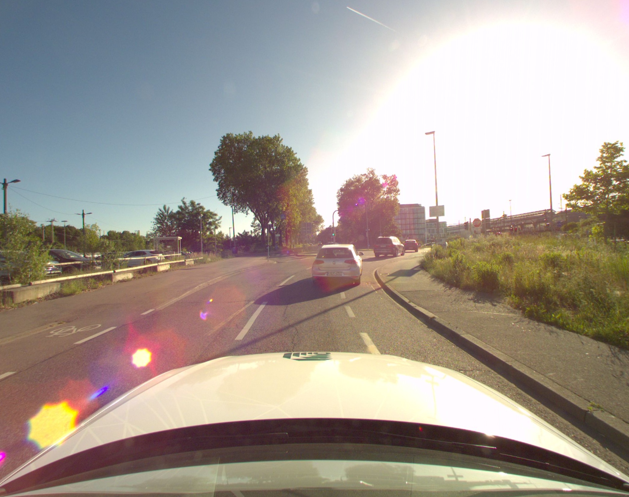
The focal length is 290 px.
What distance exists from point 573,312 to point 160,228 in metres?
32.9

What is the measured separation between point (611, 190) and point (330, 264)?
18.5 meters

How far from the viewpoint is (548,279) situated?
7.38m

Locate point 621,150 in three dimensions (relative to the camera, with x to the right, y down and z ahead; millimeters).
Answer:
(17586, -5586, 17370)

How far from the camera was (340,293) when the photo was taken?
876 cm

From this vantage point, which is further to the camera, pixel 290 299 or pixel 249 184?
pixel 249 184

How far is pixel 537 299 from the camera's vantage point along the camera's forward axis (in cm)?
648

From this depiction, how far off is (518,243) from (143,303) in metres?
20.8

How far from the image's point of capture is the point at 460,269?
377 inches

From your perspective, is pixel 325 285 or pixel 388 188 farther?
pixel 388 188

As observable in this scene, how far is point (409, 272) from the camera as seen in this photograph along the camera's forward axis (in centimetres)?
1245

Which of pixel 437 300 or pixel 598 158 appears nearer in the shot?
pixel 437 300

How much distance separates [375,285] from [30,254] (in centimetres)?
1293

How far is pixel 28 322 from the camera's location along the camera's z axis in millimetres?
6372

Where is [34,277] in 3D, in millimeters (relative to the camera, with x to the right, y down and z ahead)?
(-10837, 1114, 10808)

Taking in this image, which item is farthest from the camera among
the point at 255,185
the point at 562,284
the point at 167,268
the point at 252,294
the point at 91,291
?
the point at 255,185

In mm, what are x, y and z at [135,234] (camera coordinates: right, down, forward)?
(-45273, -3481, 71245)

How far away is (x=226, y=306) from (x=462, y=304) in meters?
5.47

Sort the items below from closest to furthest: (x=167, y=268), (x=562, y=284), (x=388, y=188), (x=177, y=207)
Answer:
(x=562, y=284)
(x=167, y=268)
(x=177, y=207)
(x=388, y=188)

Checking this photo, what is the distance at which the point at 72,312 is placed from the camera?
7.18 m

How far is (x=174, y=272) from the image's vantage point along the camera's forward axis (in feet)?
52.3

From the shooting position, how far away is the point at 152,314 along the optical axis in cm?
686

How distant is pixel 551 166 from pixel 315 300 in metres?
29.8
